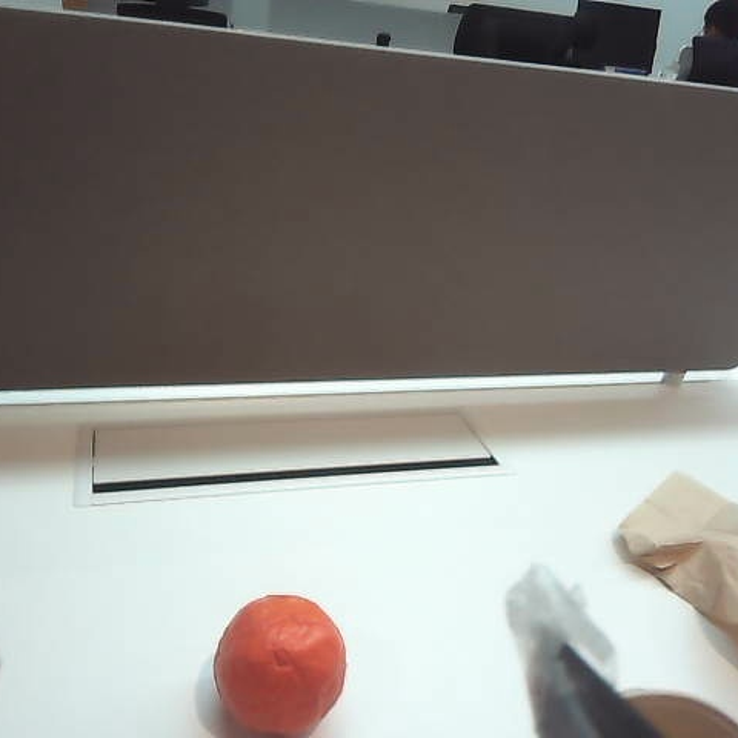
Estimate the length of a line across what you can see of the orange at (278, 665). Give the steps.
Actual span ≈ 7.2 cm
Endpoints: (214, 665), (345, 665)
Apparent span = 345 - 214 = 131 px
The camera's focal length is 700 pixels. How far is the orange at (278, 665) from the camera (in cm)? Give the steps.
Distance from the camera = focal length * actual span / apparent span = 700 * 7.2 / 131 = 38.5 cm
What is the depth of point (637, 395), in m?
0.834
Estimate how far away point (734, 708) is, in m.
0.454
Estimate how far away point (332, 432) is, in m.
0.686
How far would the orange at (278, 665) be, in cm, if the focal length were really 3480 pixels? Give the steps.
Distance from the camera = focal length * actual span / apparent span = 3480 * 7.2 / 131 = 191.3 cm
